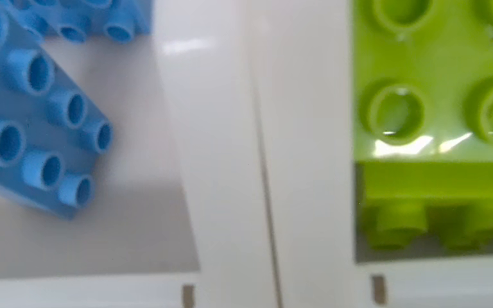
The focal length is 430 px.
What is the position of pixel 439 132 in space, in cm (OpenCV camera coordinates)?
(3.1, -0.3, 7.3)

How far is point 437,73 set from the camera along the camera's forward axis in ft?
0.234

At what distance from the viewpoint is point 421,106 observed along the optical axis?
0.230ft

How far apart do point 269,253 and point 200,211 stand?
0.035 ft

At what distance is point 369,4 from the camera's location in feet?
0.235

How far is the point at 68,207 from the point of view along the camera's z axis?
0.119 m

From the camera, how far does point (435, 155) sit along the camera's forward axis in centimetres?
7.3

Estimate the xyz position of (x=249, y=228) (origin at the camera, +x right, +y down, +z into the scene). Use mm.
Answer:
(0, 9, 56)

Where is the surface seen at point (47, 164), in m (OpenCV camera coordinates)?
(-0.051, 0.003, 0.107)

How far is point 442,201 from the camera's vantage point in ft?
0.265

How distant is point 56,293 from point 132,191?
55 mm

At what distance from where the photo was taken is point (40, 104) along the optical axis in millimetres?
102

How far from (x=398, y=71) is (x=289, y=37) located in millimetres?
32

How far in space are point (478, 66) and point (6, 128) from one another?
0.090 metres

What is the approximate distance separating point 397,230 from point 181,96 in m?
0.053

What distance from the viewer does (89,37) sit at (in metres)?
0.147

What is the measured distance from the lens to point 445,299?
0.211 ft
